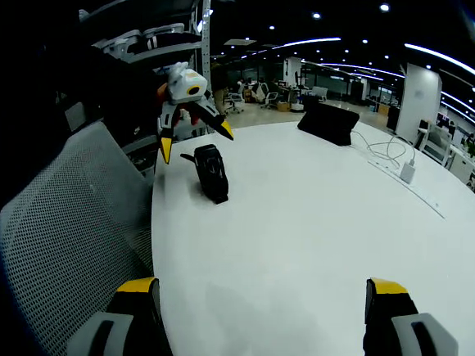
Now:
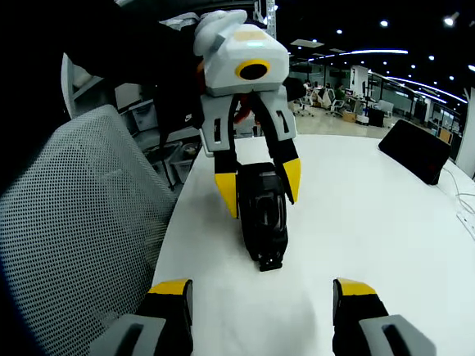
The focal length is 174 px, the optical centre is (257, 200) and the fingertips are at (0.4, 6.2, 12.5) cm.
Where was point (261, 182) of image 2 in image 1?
[207, 152]
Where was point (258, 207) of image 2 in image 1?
[208, 165]
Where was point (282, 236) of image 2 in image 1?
[224, 181]
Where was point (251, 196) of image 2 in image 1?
[203, 161]
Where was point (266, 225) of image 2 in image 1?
[213, 173]
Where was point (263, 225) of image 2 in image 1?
[211, 173]
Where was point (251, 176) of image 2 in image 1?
[201, 151]
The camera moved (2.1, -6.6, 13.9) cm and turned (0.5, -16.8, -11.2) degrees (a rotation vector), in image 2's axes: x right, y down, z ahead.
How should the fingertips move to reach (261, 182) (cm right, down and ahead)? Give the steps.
In image 1: (207, 152)
Lens distortion: too large to triangulate
Depth by eye: about 15.7 cm
Right of the camera = (x - centre x) * depth / focal length = (261 - 257) * 15.7 / 174 = 0.4 cm
Down from the camera = (y - centre y) * depth / focal length = (182 - 200) * 15.7 / 174 = -1.6 cm
From the fingertips = (right, down, depth) - fingertips = (0.4, -1.6, 15.7) - (0.4, 6.2, 12.5) = (0.0, -7.8, 3.2) cm
Would the fingertips close on that exact spot? no
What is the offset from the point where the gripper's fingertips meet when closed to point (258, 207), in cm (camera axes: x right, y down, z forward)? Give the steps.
In image 1: (208, 165)
Lens distortion: small
With the camera's turn undone = (208, 165) rotated by (-0.5, 16.8, 11.2) degrees = (267, 164)
Shift in y = 164 - 207 = -43 px
Pixels from centre = 164 - 200 = -36 px
Depth = (focal length * move down - pixels from centre * move ahead) / shift = (174 * (-6.6) - (-36) * 13.9) / (-43) = (-1148.4 - (-500.4)) / (-43) = -648 / (-43) = 15.1 cm
Right of the camera = (x - centre x) * depth / focal length = (258 - 257) * 15.1 / 174 = 0.1 cm
Down from the camera = (y - centre y) * depth / focal length = (207 - 200) * 15.1 / 174 = 0.6 cm
From the fingertips = (right, down, depth) - fingertips = (0.1, 0.6, 15.1) - (0.4, 6.2, 12.5) = (-0.3, -5.6, 2.6) cm
Would the fingertips close on that exact spot? no
